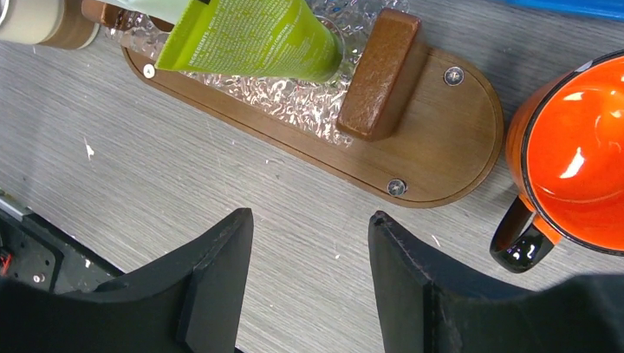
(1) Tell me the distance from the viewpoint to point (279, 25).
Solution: Around 13.4 centimeters.
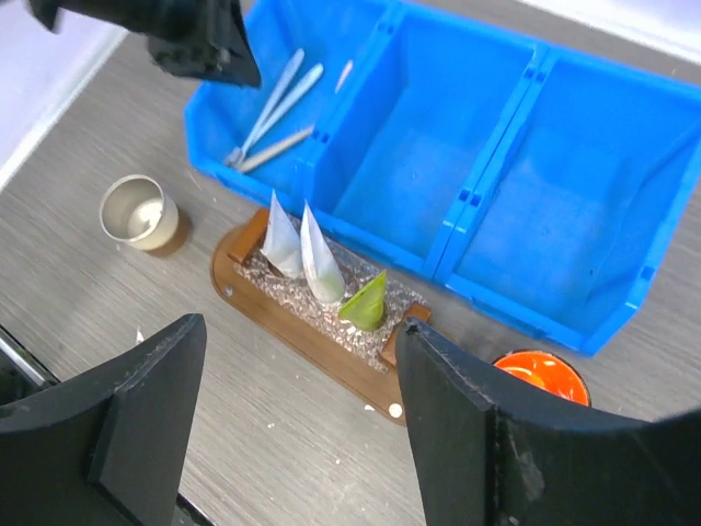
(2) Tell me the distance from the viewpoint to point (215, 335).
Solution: Around 53.0 centimeters.
